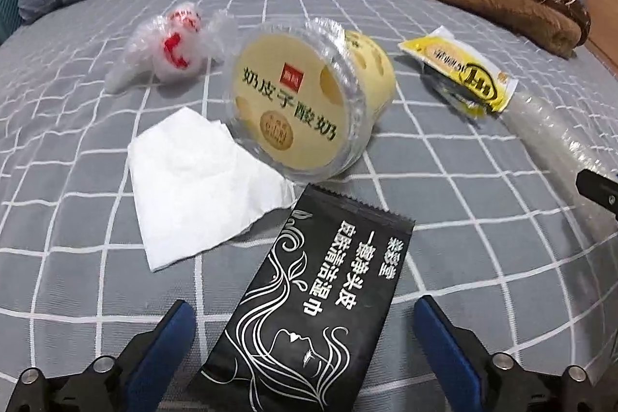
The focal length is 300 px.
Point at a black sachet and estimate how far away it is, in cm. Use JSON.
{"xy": [287, 363], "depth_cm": 10.5}
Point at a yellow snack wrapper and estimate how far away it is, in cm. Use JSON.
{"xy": [457, 61], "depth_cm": 21.6}
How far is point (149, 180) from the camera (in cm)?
14.5
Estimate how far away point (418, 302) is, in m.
0.111
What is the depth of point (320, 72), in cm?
11.5
